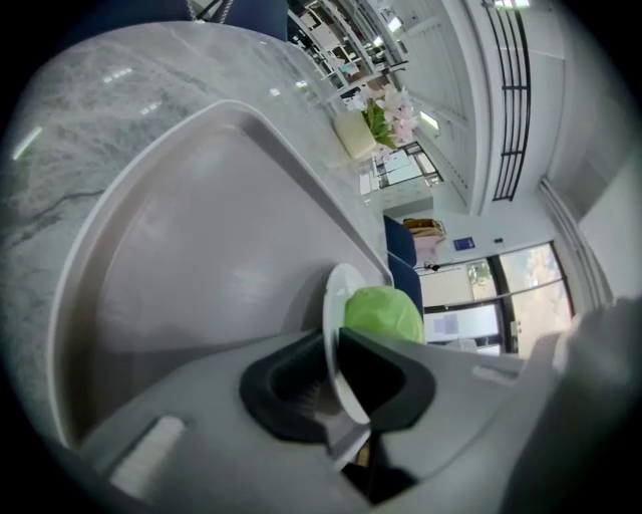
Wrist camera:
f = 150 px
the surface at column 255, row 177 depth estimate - 10.3 centimetres
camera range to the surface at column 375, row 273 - 29.9 centimetres
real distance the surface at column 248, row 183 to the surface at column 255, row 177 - 1.0 centimetres
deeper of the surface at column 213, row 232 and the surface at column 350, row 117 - the surface at column 350, row 117
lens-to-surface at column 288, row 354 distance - 6.7 centimetres
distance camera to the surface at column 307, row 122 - 20.5 centimetres
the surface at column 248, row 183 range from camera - 9.7 centimetres
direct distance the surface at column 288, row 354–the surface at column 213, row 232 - 7.8 centimetres
